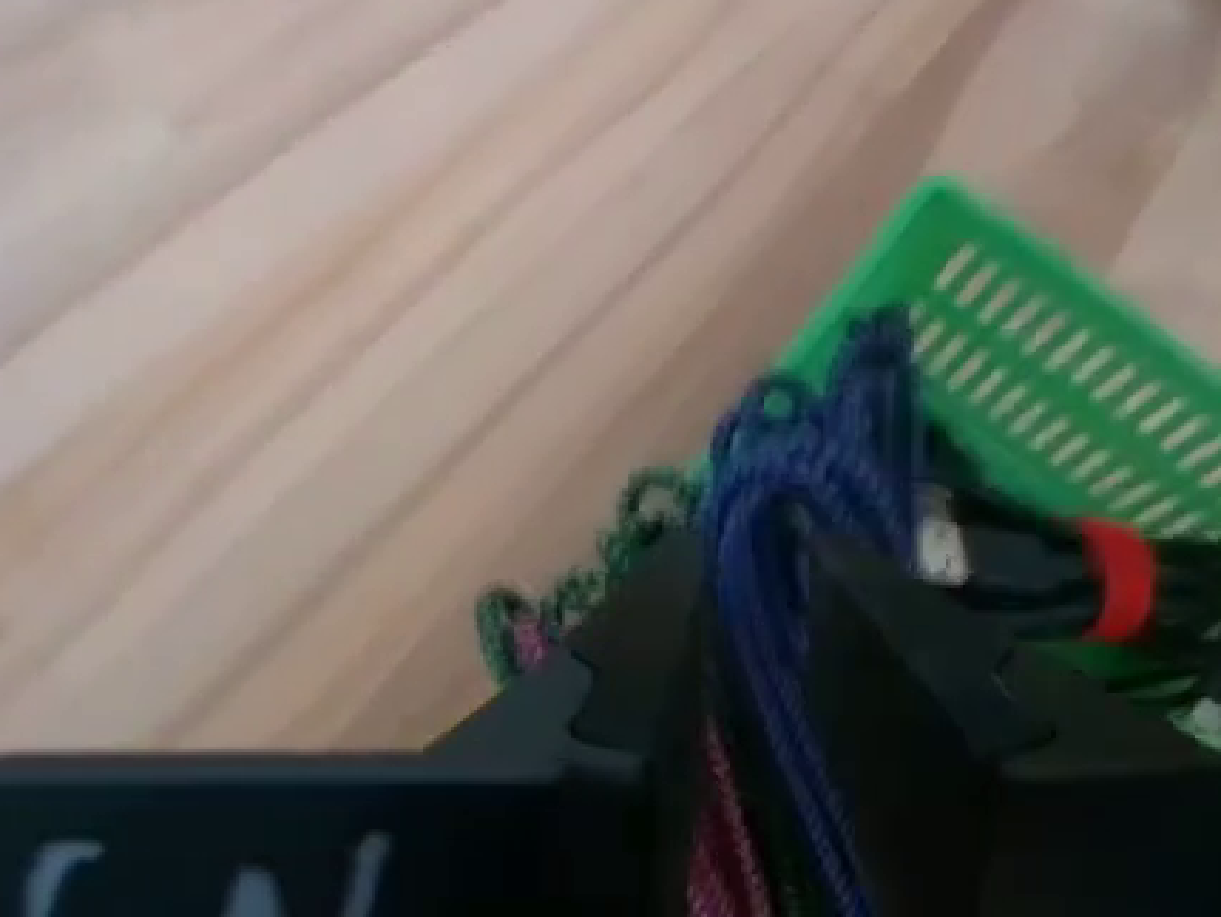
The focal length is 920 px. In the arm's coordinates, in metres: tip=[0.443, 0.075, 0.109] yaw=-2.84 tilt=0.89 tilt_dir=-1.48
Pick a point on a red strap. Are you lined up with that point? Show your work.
Red strap: pixel (1117, 552)
Going straight down, the gripper lands at: (600, 742)
Error right in the picture ≈ 0.107 m
Error up in the picture ≈ 0.037 m
Picture right, in the arm's axes = (cos(yaw), sin(yaw)) = (cos(-2.84), sin(-2.84)) = (-0.955, -0.297)
Picture up, in the arm's axes = (-sin(yaw), cos(yaw)) = (0.297, -0.955)
Move = error right × picture right + error up × picture up = 0.107 × (-0.955, -0.297) + 0.037 × (0.297, -0.955) = (-0.091, -0.067) m
New position = tip + move = (0.443, 0.075) + (-0.091, -0.067) = (0.352, 0.008) m
Distance to move = √((-0.091)² + (-0.067)²) = 0.113 m
Lined up (within 0.02 m)? 0.113 ≥ 0.02, so no
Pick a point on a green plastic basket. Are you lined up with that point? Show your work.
Green plastic basket: pixel (1111, 427)
Going straight down, the gripper lands at: (600, 742)
Error right in the picture ≈ 0.123 m
Error up in the picture ≈ 0.077 m
Picture right, in the arm's axes = (cos(yaw), sin(yaw)) = (cos(-2.84), sin(-2.84)) = (-0.955, -0.297)
Picture up, in the arm's axes = (-sin(yaw), cos(yaw)) = (0.297, -0.955)
Move = error right × picture right + error up × picture up = 0.123 × (-0.955, -0.297) + 0.077 × (0.297, -0.955) = (-0.095, -0.110) m
New position = tip + move = (0.443, 0.075) + (-0.095, -0.110) = (0.348, -0.035) m
Distance to move = √((-0.095)² + (-0.110)²) = 0.145 m
Lined up (within 0.02 m)? 0.145 ≥ 0.02, so no
